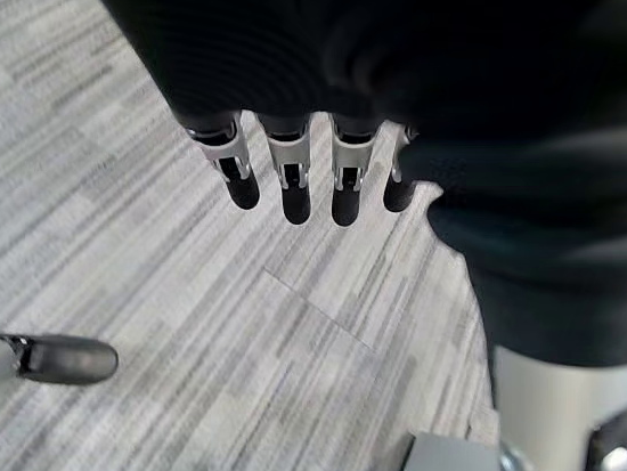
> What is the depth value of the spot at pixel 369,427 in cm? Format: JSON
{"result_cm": 64.9}
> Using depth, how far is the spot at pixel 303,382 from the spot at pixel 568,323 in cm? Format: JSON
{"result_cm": 61.3}
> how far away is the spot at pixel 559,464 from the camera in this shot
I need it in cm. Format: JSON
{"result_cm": 7.1}
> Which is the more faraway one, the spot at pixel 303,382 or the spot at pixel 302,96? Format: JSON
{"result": "spot at pixel 303,382"}
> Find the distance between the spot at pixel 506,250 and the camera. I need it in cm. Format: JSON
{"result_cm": 5.8}
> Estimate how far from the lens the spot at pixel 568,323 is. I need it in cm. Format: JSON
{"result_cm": 5.8}
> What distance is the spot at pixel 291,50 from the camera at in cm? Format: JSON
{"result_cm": 6.7}
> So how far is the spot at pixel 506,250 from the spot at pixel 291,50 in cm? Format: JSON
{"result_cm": 5.1}
